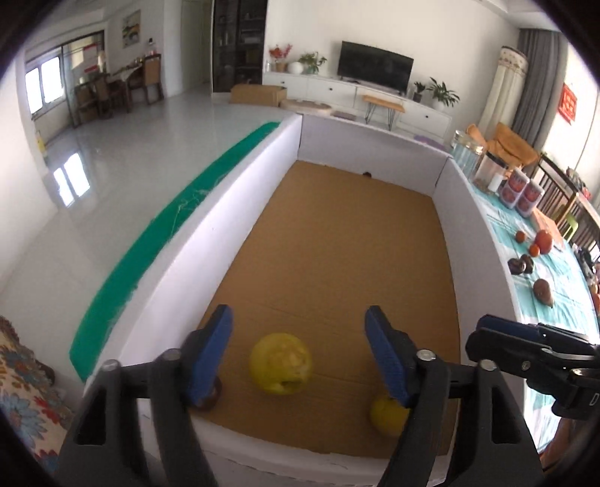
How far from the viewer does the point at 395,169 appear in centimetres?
39.3

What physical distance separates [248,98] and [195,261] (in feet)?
9.338

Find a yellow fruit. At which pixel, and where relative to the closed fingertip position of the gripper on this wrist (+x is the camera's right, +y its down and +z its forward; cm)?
(280, 369), offset (-1.1, 5.0, 1.4)

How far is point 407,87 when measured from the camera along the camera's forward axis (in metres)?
2.029

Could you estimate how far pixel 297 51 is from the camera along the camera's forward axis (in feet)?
6.870

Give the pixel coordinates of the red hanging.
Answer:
(569, 103)

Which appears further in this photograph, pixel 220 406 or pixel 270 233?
pixel 270 233

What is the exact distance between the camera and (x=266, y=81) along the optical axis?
2348 mm

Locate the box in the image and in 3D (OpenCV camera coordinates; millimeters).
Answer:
(233,210), at (-64, -38, 225)

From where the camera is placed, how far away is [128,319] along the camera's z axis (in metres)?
0.109

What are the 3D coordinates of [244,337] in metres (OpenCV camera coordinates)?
(-0.049, 0.084, 0.202)

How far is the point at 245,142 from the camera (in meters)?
0.477

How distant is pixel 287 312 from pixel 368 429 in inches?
5.58

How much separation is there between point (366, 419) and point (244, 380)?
0.115 meters

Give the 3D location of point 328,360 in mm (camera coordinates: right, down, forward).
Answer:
(30, 104, 196)

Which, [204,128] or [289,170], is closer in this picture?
[289,170]

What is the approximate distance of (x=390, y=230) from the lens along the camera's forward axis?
0.321m

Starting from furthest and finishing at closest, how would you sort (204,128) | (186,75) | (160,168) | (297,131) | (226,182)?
(186,75) > (204,128) > (160,168) > (297,131) > (226,182)

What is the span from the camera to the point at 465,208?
0.868 feet

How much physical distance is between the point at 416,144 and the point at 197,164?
1588 mm
